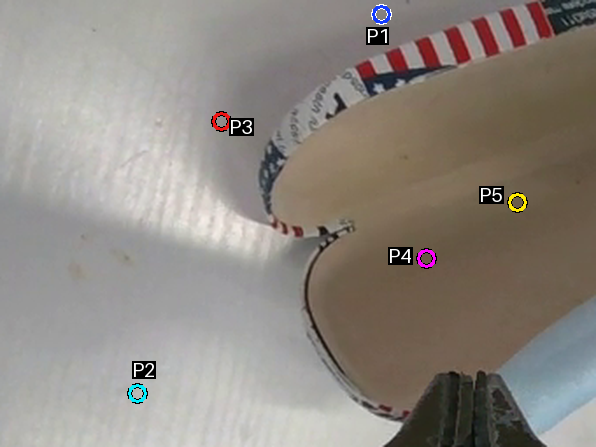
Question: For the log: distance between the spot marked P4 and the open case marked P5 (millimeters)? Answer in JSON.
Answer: {"estimate_mm": 37}

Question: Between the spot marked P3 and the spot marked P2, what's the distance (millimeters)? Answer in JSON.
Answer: {"estimate_mm": 73}

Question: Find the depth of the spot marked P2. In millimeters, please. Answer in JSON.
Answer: {"estimate_mm": 207}

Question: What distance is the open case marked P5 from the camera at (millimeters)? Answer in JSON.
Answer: {"estimate_mm": 227}

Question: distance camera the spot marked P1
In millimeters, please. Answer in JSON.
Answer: {"estimate_mm": 219}

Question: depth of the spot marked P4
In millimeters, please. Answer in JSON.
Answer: {"estimate_mm": 215}

